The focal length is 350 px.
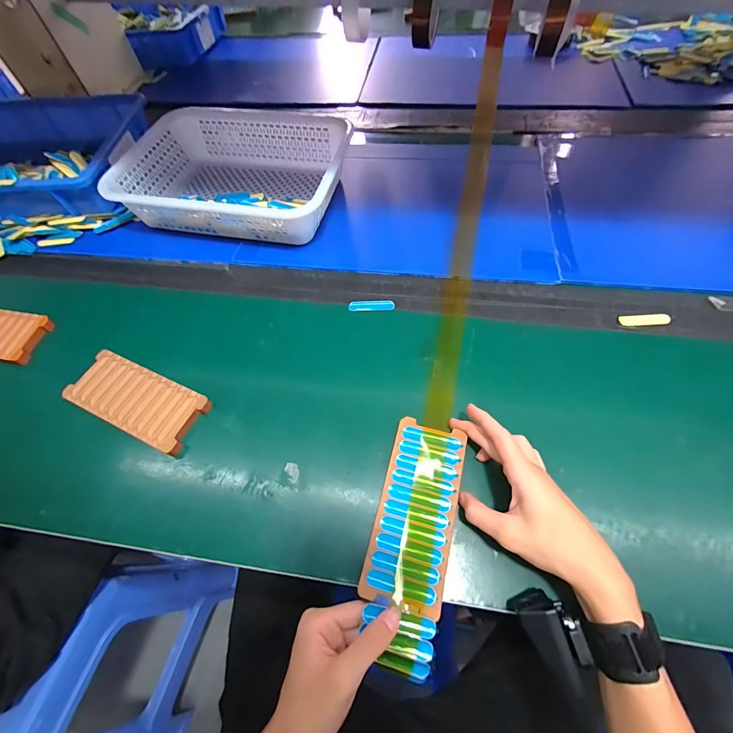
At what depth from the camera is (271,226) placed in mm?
523

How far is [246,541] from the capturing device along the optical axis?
0.356 meters

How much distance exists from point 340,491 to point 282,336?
218 millimetres

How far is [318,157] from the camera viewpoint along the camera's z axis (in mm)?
650

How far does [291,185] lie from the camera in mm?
646

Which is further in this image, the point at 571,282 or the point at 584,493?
the point at 571,282

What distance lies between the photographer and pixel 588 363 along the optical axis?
1.421 ft

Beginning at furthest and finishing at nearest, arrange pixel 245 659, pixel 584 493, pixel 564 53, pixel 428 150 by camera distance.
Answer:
pixel 564 53
pixel 428 150
pixel 245 659
pixel 584 493

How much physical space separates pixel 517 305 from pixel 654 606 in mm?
340

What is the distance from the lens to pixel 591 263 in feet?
1.679

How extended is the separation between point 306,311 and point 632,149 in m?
0.663

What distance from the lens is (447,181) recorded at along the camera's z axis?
612 mm

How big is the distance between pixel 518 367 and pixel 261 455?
325mm

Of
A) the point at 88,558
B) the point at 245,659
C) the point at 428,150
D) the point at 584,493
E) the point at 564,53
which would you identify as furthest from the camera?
the point at 564,53

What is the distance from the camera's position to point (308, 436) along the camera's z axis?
0.411m

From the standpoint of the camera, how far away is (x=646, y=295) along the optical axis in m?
0.472

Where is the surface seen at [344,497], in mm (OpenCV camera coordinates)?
(-23, 137, 371)

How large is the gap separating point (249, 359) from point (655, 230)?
0.634 metres

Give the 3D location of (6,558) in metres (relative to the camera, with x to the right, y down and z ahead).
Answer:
(-0.510, 0.272, 0.500)

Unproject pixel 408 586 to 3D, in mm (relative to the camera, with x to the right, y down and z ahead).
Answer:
(37, 195, 313)

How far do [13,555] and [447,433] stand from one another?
638 mm

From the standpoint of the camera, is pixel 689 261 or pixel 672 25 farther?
pixel 672 25
